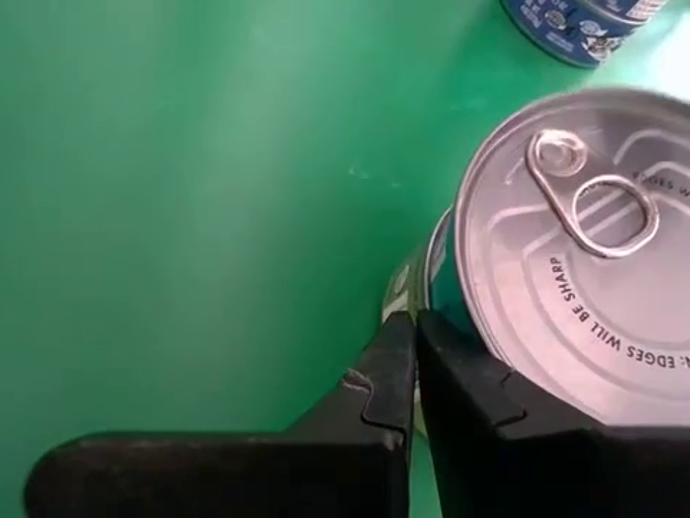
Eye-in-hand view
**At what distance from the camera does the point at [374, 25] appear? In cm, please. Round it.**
Around 22 centimetres.

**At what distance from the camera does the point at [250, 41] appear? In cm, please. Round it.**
Around 18 centimetres.

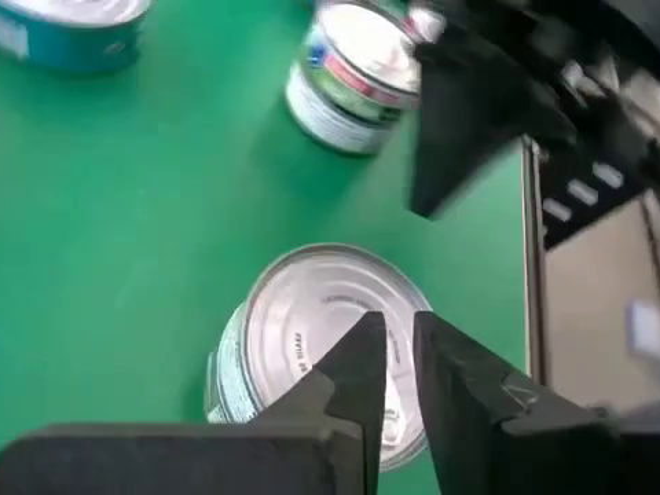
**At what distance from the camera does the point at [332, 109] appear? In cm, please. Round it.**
Around 28 centimetres.

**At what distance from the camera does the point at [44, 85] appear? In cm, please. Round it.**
Around 24 centimetres.

